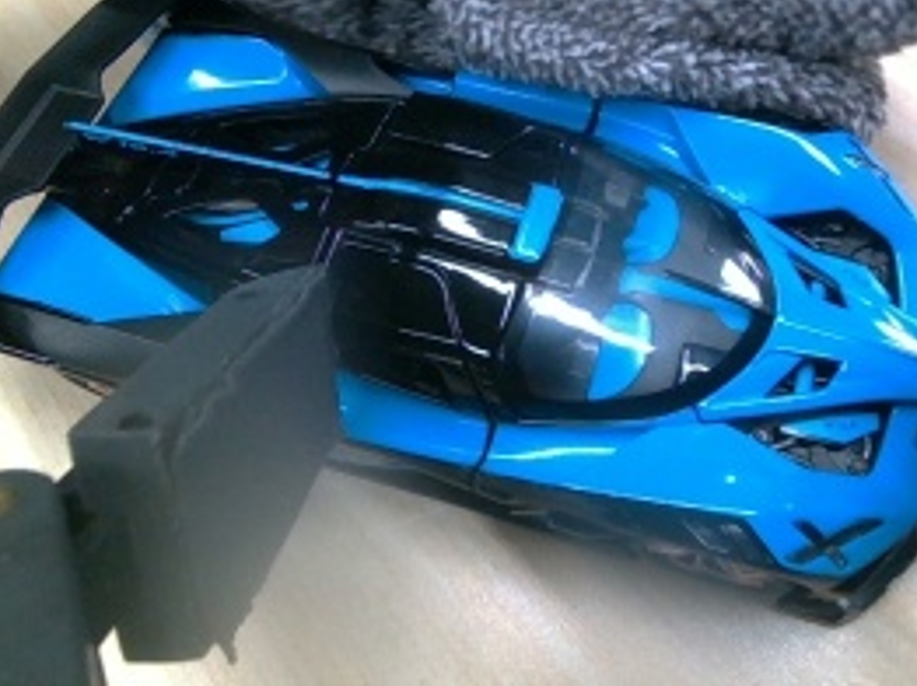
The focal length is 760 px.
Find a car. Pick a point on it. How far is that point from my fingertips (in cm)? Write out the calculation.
Where the fingertips would meet: pixel (629, 324), depth ~ 11.2 cm
Car: pixel (638, 274), depth ~ 9.8 cm
Ahead = object depth - fingertip depth = 9.8 - 11.2 = -1.4 cm
Right of the fingertips ~ 0.0 cm
Down from the fingertips ~ -0.7 cm
Total distance = sqrt(ahead**2 + right**2 + down**2) = sqrt((-1.4)**2 + 0.0**2 + (-0.7)**2) = 1.6 cm
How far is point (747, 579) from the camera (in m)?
0.10
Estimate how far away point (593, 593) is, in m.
0.11
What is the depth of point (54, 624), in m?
0.05
